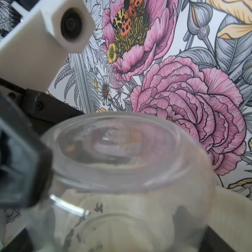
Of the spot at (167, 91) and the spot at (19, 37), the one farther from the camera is the spot at (167, 91).
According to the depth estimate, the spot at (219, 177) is 34.9 cm from the camera.
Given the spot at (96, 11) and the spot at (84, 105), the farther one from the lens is the spot at (84, 105).
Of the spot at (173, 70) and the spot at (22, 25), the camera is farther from the spot at (173, 70).
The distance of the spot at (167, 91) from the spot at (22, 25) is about 34.9 cm.
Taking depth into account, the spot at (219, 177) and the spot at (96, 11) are 63.0 cm apart.
